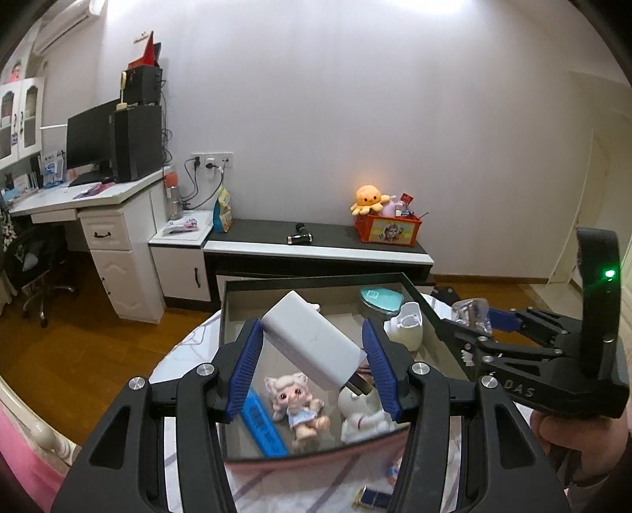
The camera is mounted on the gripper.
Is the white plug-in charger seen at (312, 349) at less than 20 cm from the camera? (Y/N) Y
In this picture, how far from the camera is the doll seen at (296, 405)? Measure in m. ~0.199 m
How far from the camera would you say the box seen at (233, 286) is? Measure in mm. ~317 mm
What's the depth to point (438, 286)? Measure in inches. ~65.3 in
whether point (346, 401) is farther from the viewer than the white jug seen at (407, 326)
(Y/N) N
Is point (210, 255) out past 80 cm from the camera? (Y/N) Y
